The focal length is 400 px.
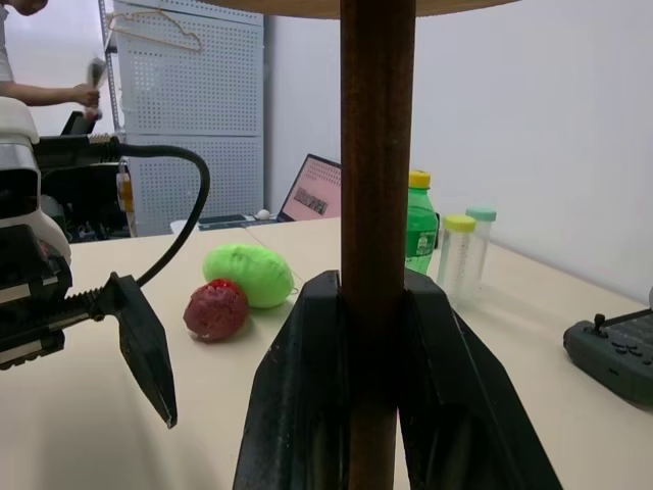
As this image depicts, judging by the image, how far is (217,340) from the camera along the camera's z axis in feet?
1.29

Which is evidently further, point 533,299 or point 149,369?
point 533,299

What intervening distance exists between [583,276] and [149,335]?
2.184 ft

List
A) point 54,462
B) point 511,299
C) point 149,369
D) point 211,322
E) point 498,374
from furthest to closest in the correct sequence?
point 511,299, point 211,322, point 54,462, point 149,369, point 498,374

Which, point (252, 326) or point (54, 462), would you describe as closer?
point (54, 462)

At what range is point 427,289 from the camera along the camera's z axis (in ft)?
0.25

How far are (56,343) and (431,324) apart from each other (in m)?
0.20

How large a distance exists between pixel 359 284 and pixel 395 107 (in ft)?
0.11

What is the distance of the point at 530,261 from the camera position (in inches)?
25.67

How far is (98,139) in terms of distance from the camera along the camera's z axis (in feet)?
0.60

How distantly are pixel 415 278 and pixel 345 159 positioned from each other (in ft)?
0.10

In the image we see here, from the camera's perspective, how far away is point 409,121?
0.07m

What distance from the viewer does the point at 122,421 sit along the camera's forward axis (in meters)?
0.29

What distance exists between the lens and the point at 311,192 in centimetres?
120.7

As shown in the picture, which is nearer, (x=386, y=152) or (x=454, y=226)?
(x=386, y=152)

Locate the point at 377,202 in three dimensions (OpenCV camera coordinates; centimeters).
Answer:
(0.9, -0.7, 7.2)

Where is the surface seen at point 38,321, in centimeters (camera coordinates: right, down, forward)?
(-13.0, 3.5, 18.0)

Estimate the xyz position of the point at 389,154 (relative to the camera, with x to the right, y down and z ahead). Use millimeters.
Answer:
(12, -16, 71)

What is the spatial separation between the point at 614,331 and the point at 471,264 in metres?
0.15

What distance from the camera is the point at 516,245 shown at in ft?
2.37

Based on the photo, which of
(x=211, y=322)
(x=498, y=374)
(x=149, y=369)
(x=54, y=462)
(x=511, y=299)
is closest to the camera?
(x=498, y=374)

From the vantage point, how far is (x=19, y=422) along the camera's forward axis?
282mm

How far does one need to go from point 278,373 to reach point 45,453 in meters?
0.29
